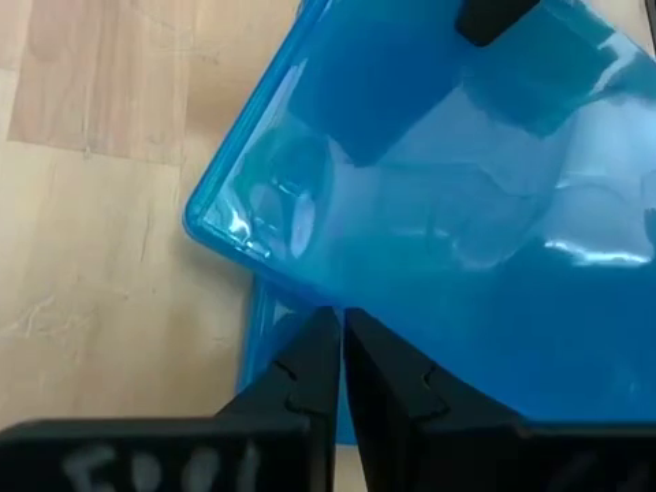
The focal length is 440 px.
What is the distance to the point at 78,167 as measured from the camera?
0.11 m

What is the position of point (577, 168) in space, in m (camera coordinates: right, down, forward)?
(0.086, -0.027, 0.157)

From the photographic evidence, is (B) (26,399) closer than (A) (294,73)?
Yes

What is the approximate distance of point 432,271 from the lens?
0.430 feet

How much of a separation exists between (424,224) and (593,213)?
0.07 meters

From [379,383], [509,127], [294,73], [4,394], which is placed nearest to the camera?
[379,383]

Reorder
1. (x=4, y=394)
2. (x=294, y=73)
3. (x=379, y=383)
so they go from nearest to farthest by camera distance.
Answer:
(x=379, y=383), (x=4, y=394), (x=294, y=73)

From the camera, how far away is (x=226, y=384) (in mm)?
115

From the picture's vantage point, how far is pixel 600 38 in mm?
165

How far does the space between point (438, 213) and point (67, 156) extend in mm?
104

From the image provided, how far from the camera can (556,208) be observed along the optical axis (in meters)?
0.15

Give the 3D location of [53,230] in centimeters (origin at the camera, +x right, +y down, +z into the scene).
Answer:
(-6.9, -0.4, 10.7)

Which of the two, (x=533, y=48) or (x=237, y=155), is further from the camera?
(x=533, y=48)

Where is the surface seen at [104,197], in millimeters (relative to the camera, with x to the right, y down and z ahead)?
(-59, -13, 113)

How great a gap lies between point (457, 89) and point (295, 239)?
0.07m

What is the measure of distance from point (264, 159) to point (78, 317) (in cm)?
6.1

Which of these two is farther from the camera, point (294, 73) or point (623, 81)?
point (623, 81)

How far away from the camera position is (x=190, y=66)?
0.431 ft

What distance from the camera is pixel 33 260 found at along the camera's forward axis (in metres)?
0.10

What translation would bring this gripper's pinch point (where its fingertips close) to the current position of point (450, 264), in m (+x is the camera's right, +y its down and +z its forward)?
(0.032, -0.015, 0.024)

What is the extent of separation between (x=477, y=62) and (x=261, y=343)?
0.366ft

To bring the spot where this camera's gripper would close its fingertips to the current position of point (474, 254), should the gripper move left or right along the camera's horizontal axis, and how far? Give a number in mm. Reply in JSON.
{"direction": "right", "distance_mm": 40}

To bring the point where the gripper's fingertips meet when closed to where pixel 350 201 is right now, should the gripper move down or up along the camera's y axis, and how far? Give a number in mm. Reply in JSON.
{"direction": "up", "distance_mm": 32}

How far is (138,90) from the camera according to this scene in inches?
4.85

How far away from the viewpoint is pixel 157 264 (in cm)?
11.5

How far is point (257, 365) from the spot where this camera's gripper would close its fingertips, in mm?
27
